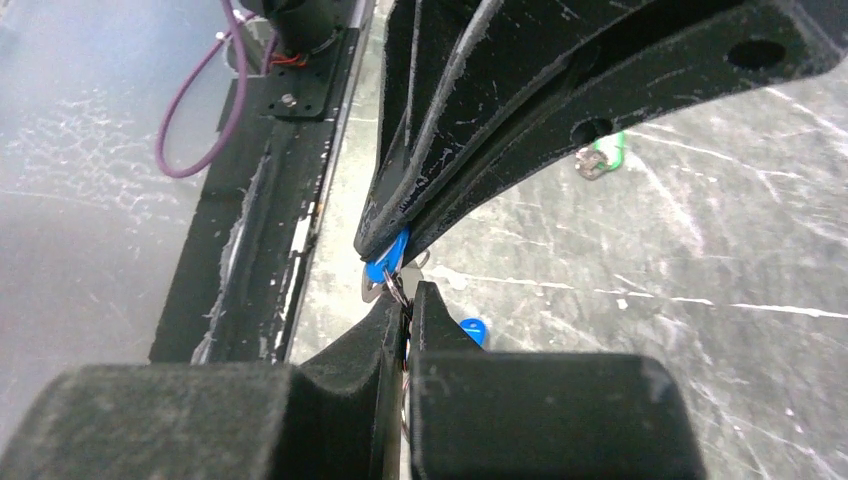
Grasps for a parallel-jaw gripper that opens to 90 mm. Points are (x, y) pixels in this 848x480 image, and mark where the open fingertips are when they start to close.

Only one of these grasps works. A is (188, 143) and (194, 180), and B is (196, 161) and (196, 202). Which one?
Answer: B

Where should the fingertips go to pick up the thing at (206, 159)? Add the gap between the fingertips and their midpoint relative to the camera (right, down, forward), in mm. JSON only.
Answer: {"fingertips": [[186, 207], [197, 157]], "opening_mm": 53, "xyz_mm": [-231, -54, 416]}

